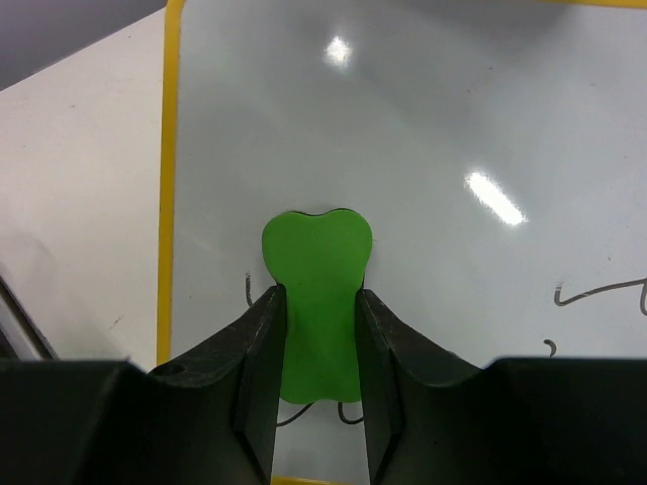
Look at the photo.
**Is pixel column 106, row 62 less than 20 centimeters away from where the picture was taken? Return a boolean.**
False

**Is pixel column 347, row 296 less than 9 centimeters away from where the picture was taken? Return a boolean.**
False

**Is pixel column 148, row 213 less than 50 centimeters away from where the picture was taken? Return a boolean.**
True

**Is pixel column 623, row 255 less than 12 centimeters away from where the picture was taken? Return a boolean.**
False

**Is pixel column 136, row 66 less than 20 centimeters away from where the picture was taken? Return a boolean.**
False

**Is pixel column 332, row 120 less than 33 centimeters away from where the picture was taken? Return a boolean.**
True

